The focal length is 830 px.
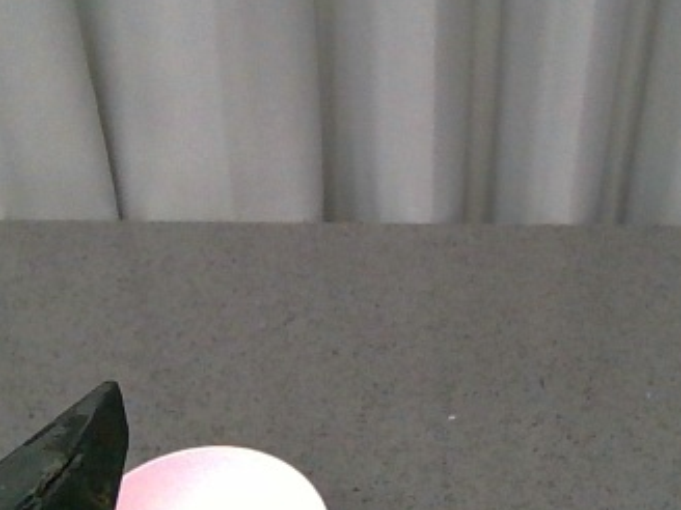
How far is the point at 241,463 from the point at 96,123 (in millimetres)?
355

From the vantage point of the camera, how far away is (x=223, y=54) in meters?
0.628

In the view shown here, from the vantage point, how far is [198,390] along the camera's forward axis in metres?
0.535

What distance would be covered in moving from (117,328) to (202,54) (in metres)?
0.215

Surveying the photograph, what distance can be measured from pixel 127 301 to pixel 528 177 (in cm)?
34.4

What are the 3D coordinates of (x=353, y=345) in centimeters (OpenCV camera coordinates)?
(1.0, 6.1, 56.5)

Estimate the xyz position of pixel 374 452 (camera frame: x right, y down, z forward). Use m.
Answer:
(0.020, 0.115, 0.485)

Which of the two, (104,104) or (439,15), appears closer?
(439,15)

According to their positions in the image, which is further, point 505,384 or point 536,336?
point 536,336

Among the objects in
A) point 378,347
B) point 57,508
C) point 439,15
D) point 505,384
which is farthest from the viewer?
point 439,15

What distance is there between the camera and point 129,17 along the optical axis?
2.039 feet

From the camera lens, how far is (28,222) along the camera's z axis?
0.711 meters

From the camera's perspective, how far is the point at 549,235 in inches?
26.70

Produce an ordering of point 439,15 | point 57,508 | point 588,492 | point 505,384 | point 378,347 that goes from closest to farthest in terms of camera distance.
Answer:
point 57,508 → point 588,492 → point 505,384 → point 378,347 → point 439,15

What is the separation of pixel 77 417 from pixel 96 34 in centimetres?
59.6

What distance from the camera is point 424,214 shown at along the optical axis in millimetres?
707

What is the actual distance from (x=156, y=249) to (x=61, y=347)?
0.412ft

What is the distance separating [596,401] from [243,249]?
0.300m

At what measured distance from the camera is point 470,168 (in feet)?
2.321

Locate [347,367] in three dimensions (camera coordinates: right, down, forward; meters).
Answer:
(0.005, 0.074, 0.548)

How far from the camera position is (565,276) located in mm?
627

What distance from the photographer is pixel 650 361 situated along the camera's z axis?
53.9 centimetres

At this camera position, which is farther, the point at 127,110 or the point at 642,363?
the point at 127,110
